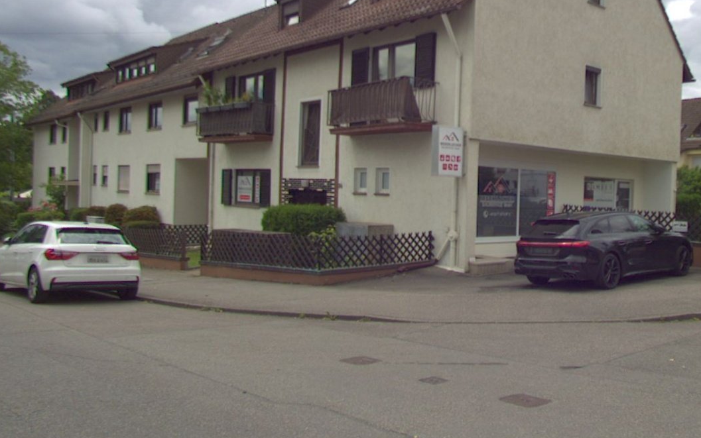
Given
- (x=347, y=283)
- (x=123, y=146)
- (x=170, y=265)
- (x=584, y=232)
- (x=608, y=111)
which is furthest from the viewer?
(x=123, y=146)

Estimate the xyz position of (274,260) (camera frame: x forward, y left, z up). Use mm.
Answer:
(14885, 1602, -872)

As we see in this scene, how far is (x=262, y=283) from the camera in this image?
12460mm

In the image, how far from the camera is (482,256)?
588 inches

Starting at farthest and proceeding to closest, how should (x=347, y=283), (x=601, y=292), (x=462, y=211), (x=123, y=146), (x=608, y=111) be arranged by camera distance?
(x=123, y=146), (x=608, y=111), (x=462, y=211), (x=347, y=283), (x=601, y=292)

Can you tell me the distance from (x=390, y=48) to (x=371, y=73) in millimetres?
1464

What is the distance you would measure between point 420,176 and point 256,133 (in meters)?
8.50

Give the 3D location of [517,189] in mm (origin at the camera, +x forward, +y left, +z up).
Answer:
(17506, -4539, 757)

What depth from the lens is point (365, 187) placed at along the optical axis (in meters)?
18.0

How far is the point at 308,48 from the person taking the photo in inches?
804

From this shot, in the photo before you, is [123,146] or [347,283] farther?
[123,146]

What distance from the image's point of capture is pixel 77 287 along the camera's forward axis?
12084 millimetres

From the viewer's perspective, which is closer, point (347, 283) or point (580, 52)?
point (347, 283)

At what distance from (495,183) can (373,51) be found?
190 inches

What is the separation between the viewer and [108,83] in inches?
1435

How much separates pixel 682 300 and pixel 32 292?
33.0ft

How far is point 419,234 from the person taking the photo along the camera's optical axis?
16.0 m

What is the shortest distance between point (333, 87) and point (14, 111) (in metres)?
41.1

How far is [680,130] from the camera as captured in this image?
20627mm

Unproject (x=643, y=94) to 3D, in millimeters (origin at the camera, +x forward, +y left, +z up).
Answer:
(19108, -8935, 3692)

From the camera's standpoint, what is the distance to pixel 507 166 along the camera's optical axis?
68.3ft

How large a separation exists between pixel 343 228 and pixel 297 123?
7376 millimetres

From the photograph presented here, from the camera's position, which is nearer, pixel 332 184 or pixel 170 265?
pixel 170 265
